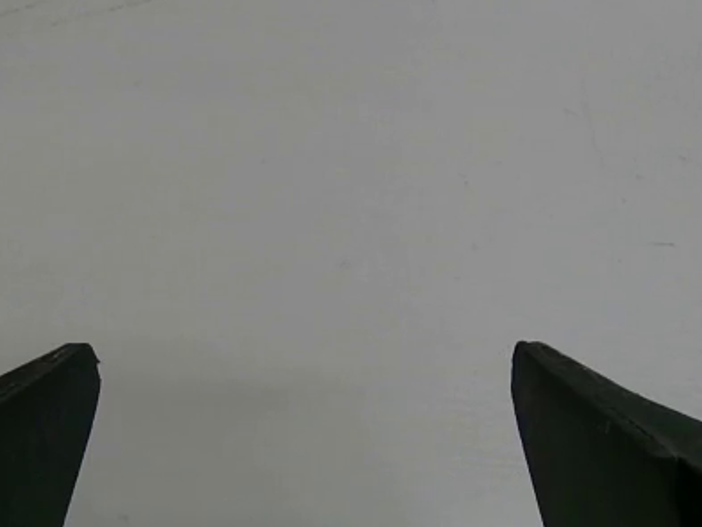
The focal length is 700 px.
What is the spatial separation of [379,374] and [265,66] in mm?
210

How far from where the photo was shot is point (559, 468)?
120 mm

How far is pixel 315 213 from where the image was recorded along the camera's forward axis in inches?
13.05

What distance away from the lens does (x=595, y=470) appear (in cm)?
10.5

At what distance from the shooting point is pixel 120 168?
346mm

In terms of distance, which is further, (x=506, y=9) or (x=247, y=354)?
(x=506, y=9)

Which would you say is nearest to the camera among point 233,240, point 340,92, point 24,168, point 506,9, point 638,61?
point 233,240

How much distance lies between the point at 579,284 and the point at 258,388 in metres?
0.15

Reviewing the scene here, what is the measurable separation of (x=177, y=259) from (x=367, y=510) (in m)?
0.14

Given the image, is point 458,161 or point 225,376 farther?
point 458,161

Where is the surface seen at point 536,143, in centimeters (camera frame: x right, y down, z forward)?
(9.7, -6.2, 37.0)

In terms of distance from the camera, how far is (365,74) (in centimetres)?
40.2

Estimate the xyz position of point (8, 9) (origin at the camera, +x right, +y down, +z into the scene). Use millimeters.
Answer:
(-215, -159, 432)

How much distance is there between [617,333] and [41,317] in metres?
0.24

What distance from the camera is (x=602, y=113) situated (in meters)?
0.39

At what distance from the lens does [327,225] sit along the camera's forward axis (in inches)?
12.86

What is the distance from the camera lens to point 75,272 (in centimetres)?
30.3

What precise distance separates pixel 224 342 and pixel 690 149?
26.3cm

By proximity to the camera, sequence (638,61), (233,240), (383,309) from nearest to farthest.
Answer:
(383,309) < (233,240) < (638,61)

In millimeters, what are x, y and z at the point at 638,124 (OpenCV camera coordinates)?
(155, -75, 384)

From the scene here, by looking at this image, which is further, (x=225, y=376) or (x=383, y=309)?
(x=383, y=309)

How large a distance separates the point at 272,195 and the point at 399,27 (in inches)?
6.36

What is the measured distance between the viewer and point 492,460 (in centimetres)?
25.7
